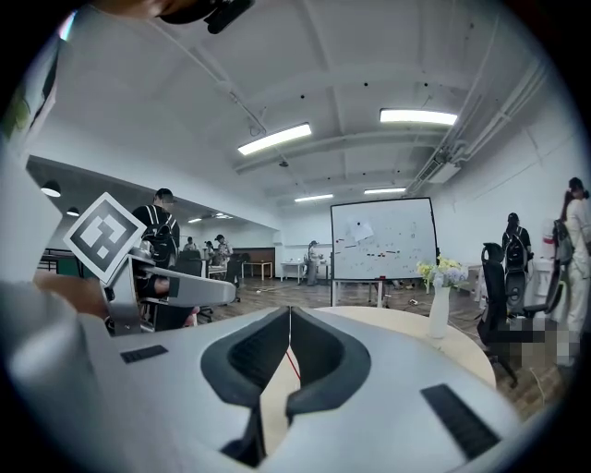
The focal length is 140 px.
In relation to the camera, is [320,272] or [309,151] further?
[320,272]

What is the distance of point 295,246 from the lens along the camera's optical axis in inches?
217.78

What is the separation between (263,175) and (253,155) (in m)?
0.93

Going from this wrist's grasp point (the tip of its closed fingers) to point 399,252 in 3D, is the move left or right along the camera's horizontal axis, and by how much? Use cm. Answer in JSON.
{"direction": "right", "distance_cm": 114.0}

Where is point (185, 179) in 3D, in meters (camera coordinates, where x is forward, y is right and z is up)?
(2.243, -2.189, 1.174)

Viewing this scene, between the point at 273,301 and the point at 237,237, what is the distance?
3.48m

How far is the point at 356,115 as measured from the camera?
2063mm

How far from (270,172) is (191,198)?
2.29 m

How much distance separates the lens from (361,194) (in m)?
4.80

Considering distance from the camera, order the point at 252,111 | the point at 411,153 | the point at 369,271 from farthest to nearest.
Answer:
the point at 411,153 → the point at 252,111 → the point at 369,271

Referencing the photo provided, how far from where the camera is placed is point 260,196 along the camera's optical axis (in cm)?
460.6

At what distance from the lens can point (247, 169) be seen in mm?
3401

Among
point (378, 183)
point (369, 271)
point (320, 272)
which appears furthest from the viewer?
point (320, 272)

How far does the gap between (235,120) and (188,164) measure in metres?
1.31

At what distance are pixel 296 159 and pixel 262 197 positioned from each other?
186.1 centimetres

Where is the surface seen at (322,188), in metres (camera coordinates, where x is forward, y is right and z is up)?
(4.476, 0.969, 1.660)

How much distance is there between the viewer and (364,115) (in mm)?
2027

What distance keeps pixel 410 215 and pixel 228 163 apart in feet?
13.20

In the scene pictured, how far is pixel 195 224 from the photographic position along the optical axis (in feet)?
17.41

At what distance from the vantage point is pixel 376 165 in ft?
11.43

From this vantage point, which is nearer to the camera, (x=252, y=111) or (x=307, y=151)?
(x=252, y=111)

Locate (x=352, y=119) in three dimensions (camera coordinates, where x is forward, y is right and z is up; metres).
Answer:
(2.167, 1.173, 2.388)

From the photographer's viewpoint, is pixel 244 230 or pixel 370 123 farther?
pixel 244 230

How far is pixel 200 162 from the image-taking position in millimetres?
2513

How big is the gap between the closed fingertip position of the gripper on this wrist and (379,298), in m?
2.29

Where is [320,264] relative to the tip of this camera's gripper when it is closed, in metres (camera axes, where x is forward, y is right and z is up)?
(4.729, 0.964, -0.901)

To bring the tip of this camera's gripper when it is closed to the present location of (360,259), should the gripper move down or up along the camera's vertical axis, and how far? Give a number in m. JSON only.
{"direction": "down", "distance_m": 0.182}
